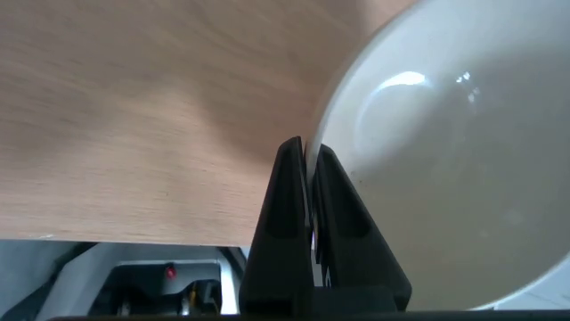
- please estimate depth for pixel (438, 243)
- From the lens, pixel (438, 243) is about 6.1 inches away.
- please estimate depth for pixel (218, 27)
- From the lens, pixel (218, 27) is about 4.9 inches away.
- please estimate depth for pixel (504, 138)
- From the lens, pixel (504, 138) is about 6.0 inches away.
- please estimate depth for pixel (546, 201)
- From the lens, pixel (546, 201) is about 5.6 inches away.
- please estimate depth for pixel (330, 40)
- From the lens, pixel (330, 40) is about 6.4 inches away.
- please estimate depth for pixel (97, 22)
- From the lens, pixel (97, 22) is about 3.9 inches away.
